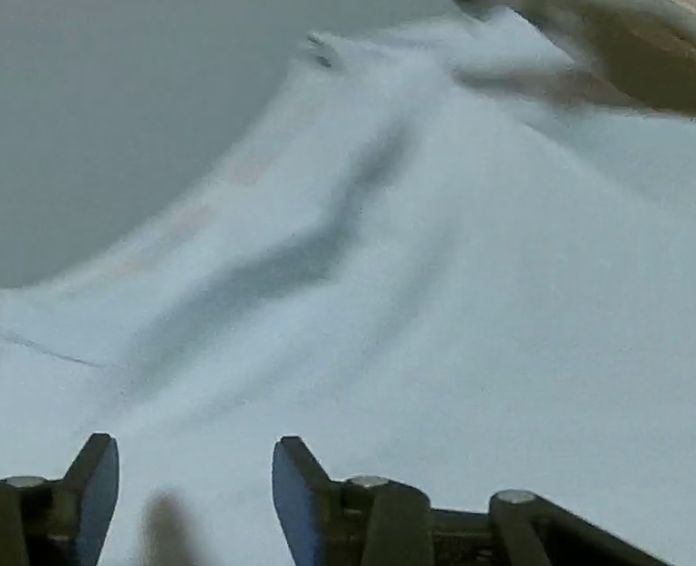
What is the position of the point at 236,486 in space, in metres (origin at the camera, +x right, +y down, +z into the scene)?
(-0.031, 0.060, 0.194)

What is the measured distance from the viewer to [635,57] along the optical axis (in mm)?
343

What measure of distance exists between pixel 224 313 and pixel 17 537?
0.506ft

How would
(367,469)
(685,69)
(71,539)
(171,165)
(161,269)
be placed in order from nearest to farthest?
(71,539) → (367,469) → (161,269) → (171,165) → (685,69)

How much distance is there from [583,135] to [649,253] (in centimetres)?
6.5

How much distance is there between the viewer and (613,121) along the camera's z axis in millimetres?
292

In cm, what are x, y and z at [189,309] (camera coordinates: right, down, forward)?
(-5.4, 0.9, 23.0)

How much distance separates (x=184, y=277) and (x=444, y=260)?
0.309 ft

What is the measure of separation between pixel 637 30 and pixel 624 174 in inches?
5.80

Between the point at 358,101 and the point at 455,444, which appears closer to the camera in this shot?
the point at 455,444

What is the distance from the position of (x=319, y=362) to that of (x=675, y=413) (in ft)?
0.408

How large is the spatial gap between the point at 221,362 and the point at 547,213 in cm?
13.9

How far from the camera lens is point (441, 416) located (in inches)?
8.32

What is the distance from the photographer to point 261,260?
0.795 feet

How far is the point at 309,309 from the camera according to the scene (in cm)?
23.2

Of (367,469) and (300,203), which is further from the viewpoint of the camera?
(300,203)

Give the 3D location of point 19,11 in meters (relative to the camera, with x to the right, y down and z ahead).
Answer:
(-0.192, -0.169, 0.357)

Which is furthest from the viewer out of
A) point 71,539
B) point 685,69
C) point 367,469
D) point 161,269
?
point 685,69

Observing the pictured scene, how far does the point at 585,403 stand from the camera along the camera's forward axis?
0.214 metres

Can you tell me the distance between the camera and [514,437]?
20.7 centimetres

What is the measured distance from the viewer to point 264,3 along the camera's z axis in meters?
0.354

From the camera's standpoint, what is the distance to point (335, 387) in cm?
21.6

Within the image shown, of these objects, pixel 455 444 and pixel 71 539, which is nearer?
pixel 71 539
